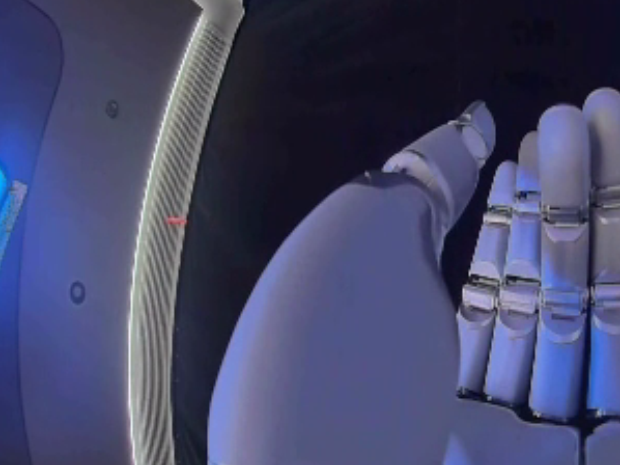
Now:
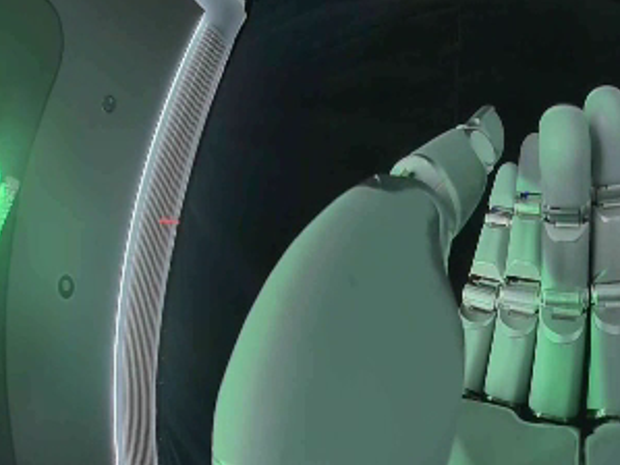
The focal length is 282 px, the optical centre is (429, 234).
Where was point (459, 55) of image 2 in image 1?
[460, 32]
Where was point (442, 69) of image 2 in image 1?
[444, 47]
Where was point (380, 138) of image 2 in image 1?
[385, 118]
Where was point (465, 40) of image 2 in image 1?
[466, 17]
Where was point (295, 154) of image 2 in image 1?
[301, 142]
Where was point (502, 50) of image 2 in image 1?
[504, 25]
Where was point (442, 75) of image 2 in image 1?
[445, 53]
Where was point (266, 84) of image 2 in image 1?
[268, 76]
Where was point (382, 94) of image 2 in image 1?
[385, 76]
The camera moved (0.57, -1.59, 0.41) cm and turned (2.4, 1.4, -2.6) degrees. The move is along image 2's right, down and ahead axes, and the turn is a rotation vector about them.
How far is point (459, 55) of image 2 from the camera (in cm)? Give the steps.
Same point in image 1: (460, 32)
Lens distortion: too large to triangulate
Depth by eye: about 65.5 cm
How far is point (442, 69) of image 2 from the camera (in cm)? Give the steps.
Same point in image 1: (444, 47)
Lens distortion: too large to triangulate
Depth by eye: about 66.3 cm
